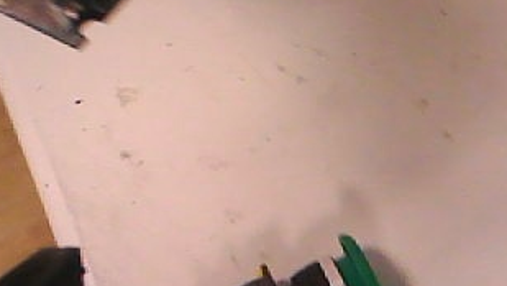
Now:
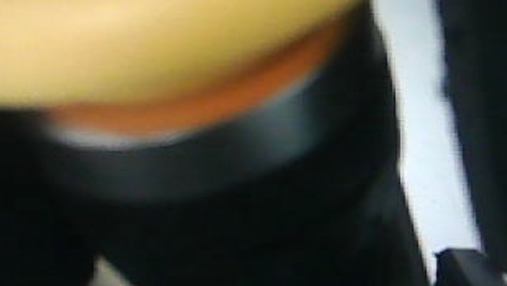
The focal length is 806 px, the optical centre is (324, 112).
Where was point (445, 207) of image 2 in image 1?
[249, 84]
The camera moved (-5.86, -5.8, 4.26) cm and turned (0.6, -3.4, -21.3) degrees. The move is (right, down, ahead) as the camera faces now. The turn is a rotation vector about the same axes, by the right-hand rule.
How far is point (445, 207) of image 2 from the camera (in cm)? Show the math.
Match in image 1: (249, 84)
Lens distortion: small
Without the rotation = (249, 84) rotated by (-0.6, 3.4, 21.3) degrees = (310, 76)
Disparity in x = 310 - 445 = -135 px
Pixels from centre = 310 - 324 = -14 px
Depth = (focal length * move right - pixels from centre * move ahead) / disparity = (806 * (-5.86) - (-14) * 4.26) / (-135) = (-4723.16 - (-59.64)) / (-135) = -4663.52 / (-135) = 34.5 cm
